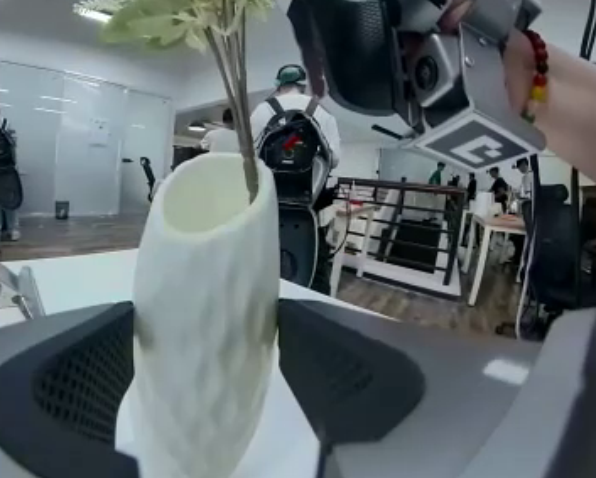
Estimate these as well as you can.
Determine whether the spot at <34, 65> is positioned farther from the camera than the spot at <110, 162>. No.
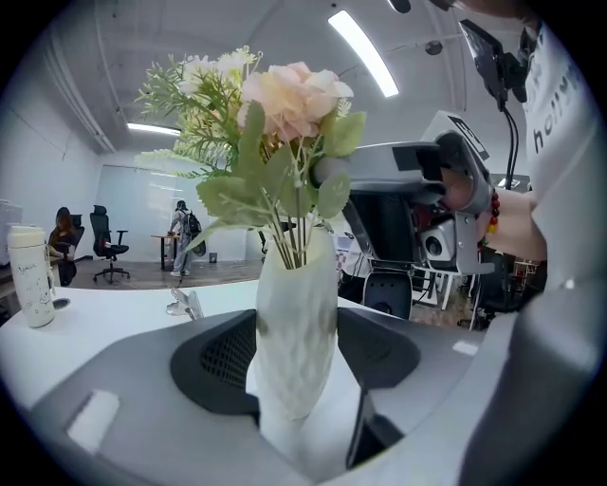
Determine whether the spot at <220, 249> is positioned farther from the camera than the spot at <172, 196>. Yes.
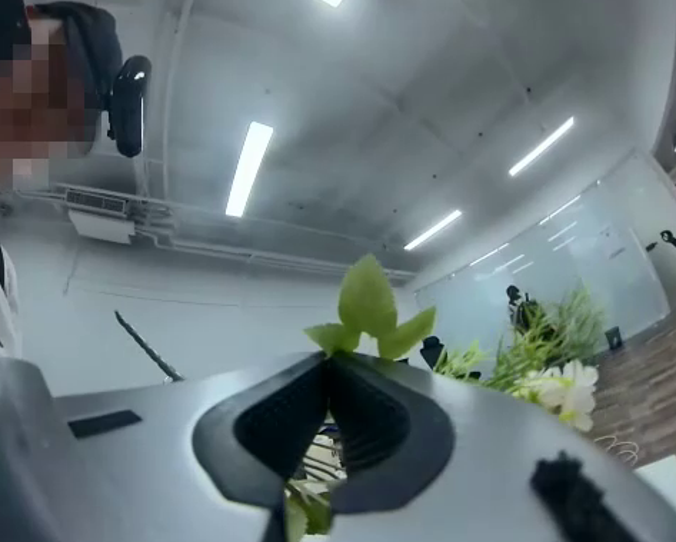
Determine whether the spot at <280, 123> is positioned farther from the camera than the spot at <192, 292>. No.
